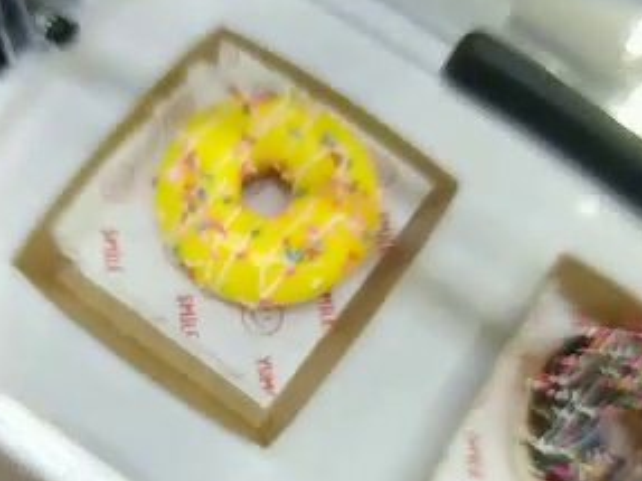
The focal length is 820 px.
Input: Pick the yellow donut at [253, 258] as your reference: is the sprinkled donut at [620, 439] to the left or to the right in the frame?
Output: right
Input: Direction in the image for moving the yellow donut at [253, 258] to the sprinkled donut at [620, 439]? Answer up or down.
Output: down
Input: Given a 7 cm finger opening, is the yellow donut at [253, 258] narrow enough?
Output: no
